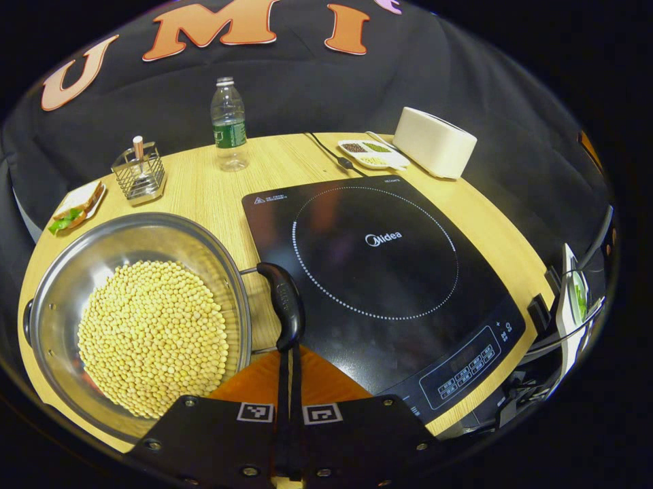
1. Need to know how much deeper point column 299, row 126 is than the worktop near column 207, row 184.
236 mm
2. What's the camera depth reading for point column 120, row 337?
135 mm
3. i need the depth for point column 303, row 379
90 mm
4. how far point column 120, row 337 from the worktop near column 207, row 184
336 mm
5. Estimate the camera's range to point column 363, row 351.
148 mm
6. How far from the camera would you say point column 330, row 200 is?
264 mm
